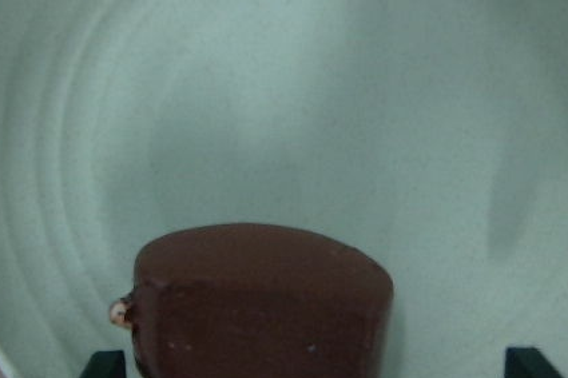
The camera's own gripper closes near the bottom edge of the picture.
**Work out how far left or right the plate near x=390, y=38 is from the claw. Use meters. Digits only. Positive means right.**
0.021

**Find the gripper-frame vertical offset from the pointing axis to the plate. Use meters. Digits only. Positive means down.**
-0.084

